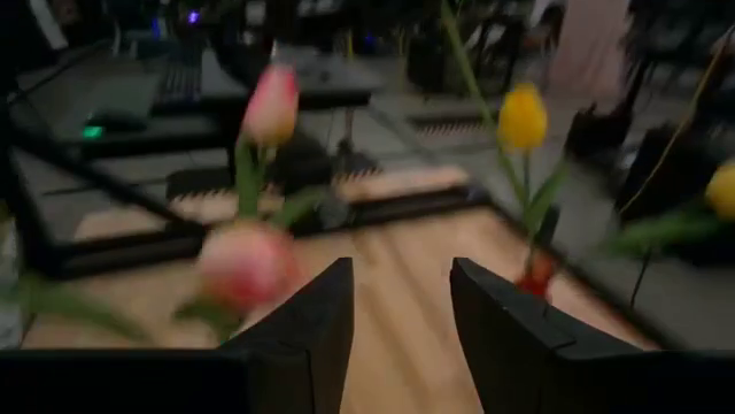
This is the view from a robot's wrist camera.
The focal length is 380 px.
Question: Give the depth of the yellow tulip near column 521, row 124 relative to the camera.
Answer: 28 centimetres.

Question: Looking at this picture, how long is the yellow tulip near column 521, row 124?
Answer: 5 centimetres.

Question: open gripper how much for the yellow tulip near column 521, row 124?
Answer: 3 centimetres.

